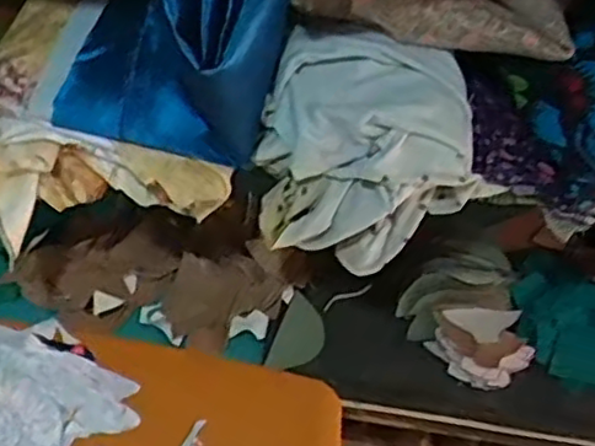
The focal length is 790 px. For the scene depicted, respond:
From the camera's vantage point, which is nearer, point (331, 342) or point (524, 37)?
point (524, 37)

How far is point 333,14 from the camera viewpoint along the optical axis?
2.257 ft

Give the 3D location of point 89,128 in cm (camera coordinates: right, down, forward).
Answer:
(-17.9, -8.1, 67.2)

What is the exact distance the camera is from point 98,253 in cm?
89.4

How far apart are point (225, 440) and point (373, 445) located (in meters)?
0.34

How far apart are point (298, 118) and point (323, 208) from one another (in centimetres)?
8.2

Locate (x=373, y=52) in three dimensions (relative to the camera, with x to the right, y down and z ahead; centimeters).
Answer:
(6.5, -14.7, 68.2)

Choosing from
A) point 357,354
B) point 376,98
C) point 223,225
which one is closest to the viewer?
point 376,98

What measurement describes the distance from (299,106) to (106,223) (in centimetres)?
40.1

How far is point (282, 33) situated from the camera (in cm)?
69.0

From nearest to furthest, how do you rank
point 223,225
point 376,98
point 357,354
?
point 376,98, point 357,354, point 223,225

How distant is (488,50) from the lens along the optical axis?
27.61 inches

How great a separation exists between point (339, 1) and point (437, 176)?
17.0cm

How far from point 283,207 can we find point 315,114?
0.10m

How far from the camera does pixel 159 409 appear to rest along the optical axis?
2.489ft

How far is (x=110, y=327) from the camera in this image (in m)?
0.86

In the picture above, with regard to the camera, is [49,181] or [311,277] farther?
[311,277]

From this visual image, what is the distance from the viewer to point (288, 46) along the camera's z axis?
69.5 centimetres

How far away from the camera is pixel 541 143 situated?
68.1cm

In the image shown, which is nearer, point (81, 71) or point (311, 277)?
point (81, 71)

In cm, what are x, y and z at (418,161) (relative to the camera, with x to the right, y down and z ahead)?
(10.1, -5.1, 66.0)

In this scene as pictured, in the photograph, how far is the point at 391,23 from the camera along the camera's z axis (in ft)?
2.24

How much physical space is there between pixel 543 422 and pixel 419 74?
1.340 feet
